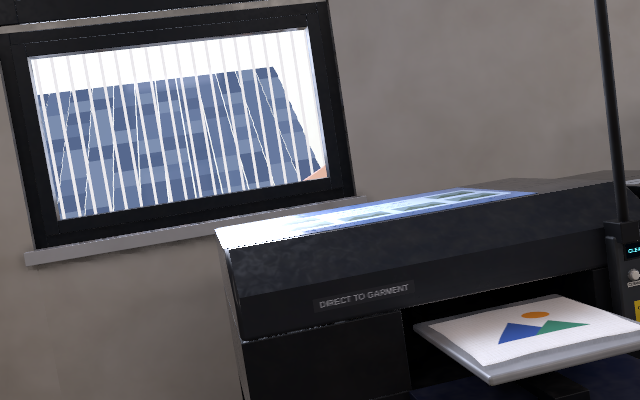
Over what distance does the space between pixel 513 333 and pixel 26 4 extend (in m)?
2.023

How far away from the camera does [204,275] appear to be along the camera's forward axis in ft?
7.863

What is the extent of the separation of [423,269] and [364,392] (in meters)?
0.311

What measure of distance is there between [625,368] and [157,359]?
5.489ft

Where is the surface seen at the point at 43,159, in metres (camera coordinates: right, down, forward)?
(-1.025, -0.150, 2.270)

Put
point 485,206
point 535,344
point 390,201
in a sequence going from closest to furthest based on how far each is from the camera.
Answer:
point 535,344 → point 485,206 → point 390,201

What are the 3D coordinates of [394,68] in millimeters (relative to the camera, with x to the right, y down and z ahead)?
(306, -541, 2518)

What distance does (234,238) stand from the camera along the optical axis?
1.629 metres

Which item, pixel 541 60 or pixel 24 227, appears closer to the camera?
pixel 24 227

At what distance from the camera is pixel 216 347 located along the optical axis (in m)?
2.420

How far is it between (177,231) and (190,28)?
782 mm

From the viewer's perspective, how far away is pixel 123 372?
2.350 meters

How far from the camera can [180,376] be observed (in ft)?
7.861

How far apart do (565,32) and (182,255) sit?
1.887 metres

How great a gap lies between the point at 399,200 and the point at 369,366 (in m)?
0.705

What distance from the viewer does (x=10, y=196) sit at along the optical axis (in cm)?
223.6

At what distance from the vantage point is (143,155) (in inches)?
247.43

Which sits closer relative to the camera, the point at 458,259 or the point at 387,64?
the point at 458,259

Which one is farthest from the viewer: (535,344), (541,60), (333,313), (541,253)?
(541,60)

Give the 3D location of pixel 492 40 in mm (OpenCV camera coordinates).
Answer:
(733, -678, 2602)

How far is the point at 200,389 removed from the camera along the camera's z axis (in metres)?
2.415

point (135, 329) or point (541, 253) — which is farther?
point (135, 329)

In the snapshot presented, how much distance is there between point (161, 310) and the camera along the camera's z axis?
2369 mm
